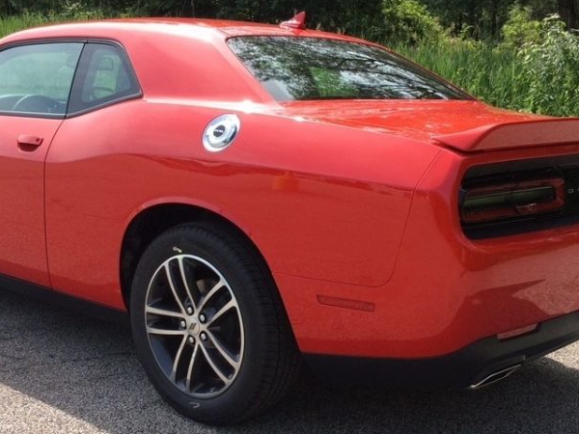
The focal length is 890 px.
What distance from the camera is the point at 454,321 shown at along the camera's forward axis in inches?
106

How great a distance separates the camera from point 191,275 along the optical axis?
10.8ft

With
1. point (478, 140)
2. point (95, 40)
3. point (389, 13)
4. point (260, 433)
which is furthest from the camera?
point (389, 13)

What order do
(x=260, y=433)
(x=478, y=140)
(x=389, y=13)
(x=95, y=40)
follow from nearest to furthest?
(x=478, y=140) → (x=260, y=433) → (x=95, y=40) → (x=389, y=13)

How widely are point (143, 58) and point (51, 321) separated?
159 cm

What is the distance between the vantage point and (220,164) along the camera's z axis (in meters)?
3.11

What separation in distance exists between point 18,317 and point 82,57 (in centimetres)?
146

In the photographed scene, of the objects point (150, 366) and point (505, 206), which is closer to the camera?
point (505, 206)

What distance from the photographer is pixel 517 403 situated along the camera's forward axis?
11.9 feet

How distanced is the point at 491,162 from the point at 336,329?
28.3 inches

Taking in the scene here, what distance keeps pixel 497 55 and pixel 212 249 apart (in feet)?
29.1

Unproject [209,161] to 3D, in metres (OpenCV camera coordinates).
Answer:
(-0.28, -0.20, 3.15)

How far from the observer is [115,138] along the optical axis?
351 centimetres

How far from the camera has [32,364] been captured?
389cm

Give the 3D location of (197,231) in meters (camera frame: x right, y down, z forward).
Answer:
(-0.33, 0.05, 3.20)

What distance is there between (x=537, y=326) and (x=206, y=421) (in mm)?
1229

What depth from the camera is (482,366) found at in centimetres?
279

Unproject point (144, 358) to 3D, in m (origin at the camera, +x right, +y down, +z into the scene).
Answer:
(-0.57, 0.56, 3.48)

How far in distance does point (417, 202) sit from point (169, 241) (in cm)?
105

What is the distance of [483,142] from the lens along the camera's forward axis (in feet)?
8.92

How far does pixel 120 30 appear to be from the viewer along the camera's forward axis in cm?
385
